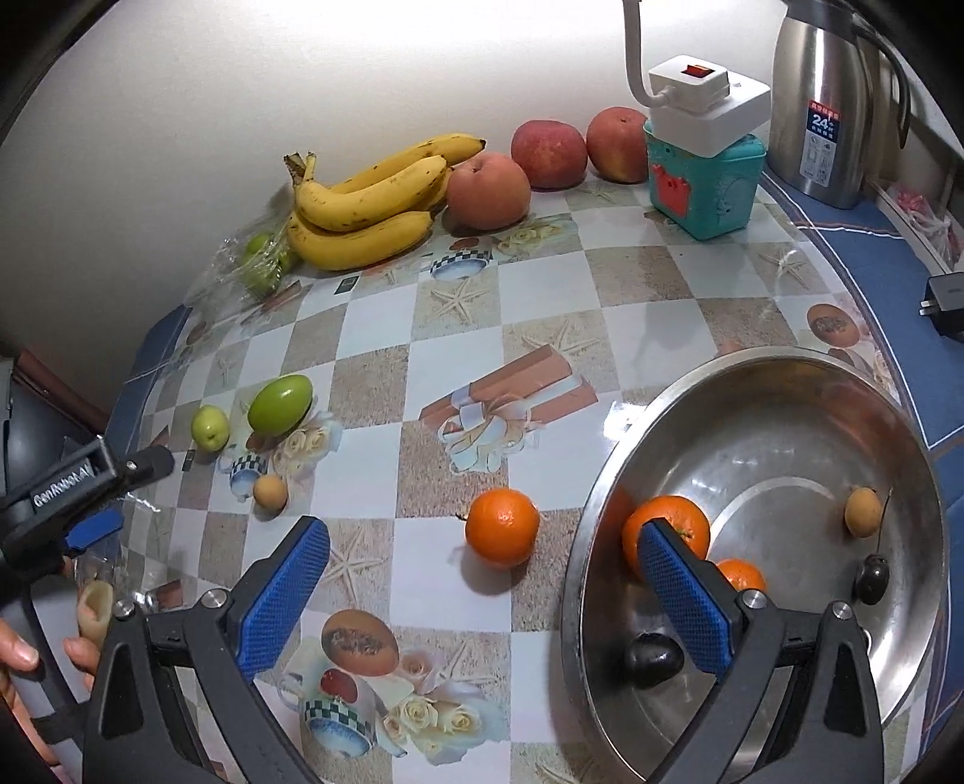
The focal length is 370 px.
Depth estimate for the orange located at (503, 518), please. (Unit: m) 0.150 m.
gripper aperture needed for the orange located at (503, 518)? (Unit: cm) 3.1 cm.
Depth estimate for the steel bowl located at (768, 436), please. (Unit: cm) 15.4 cm.
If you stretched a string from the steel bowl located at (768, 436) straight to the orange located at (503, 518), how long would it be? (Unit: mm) 149 mm.
